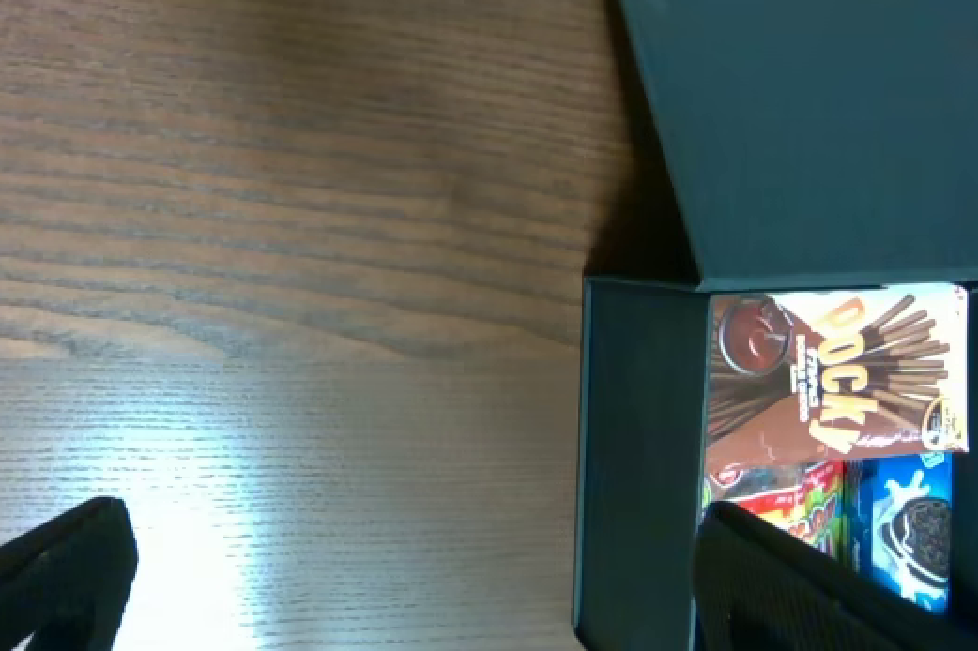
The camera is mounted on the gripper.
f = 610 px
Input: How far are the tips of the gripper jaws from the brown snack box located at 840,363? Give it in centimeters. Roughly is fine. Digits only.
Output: 23
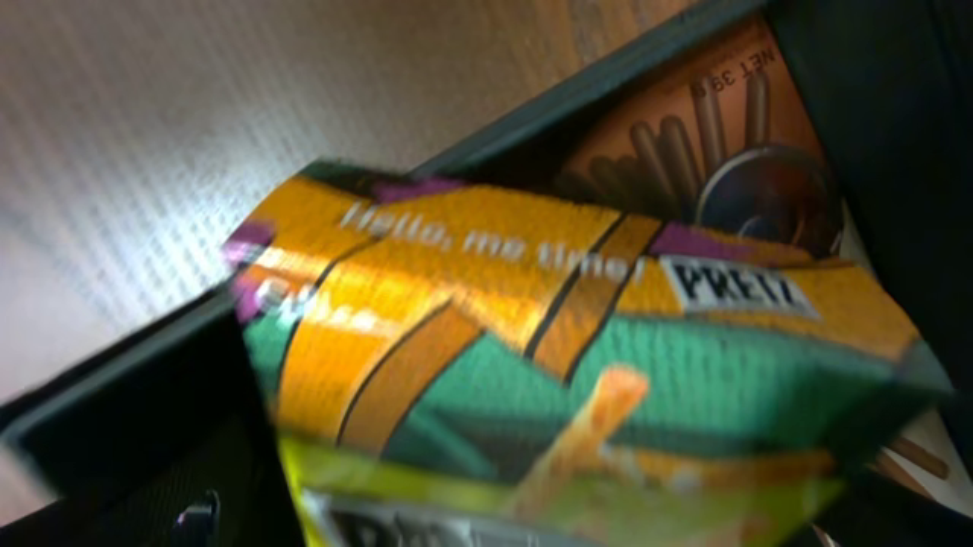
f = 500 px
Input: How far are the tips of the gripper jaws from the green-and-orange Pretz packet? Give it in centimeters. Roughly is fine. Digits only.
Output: 5
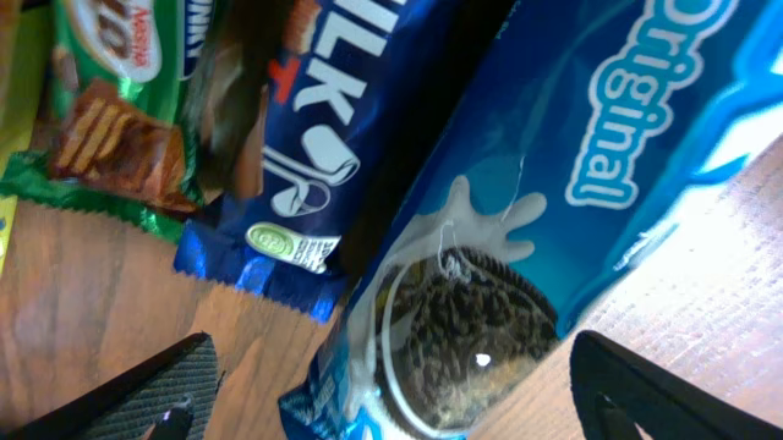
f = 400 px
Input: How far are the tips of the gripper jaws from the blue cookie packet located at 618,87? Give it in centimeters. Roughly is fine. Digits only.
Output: 7
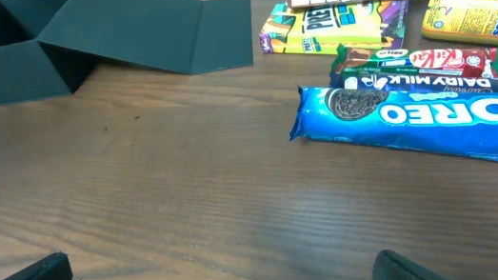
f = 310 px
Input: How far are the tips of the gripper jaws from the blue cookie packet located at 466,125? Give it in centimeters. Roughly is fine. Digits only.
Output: 22
